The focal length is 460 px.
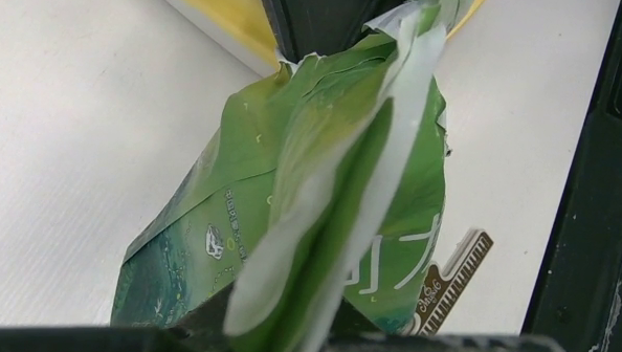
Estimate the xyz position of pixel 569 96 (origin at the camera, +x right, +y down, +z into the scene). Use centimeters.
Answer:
(24.4, -7.5, 43.4)

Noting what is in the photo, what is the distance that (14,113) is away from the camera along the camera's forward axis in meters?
0.324

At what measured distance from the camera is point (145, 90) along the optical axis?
34.9cm

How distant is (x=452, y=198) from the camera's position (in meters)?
0.377

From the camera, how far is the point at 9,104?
32.5 centimetres

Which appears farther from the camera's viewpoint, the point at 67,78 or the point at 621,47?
the point at 621,47

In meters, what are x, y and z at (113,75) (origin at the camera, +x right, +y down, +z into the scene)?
(-0.151, -0.076, 0.347)

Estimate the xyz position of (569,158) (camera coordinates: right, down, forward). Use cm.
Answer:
(23.4, -1.5, 41.2)

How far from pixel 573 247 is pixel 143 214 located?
1.151ft

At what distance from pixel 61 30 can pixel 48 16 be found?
1.6cm

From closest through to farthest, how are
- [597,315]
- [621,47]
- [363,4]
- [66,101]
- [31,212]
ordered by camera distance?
[363,4]
[31,212]
[66,101]
[597,315]
[621,47]

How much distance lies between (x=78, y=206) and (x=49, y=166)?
0.036 metres

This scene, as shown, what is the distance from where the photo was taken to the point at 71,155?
0.324 meters

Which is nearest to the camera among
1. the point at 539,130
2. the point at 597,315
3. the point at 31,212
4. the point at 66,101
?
the point at 31,212

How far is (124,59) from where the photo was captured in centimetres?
35.3

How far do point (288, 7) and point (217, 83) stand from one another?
0.679 ft

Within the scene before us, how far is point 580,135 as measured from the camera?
0.428 metres

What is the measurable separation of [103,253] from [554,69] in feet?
1.402

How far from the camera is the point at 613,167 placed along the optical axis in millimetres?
417

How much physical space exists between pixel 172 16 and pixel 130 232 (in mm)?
178

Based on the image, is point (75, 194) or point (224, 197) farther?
point (75, 194)

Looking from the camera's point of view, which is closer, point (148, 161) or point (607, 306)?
point (148, 161)

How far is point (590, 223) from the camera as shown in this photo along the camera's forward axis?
39.5 centimetres
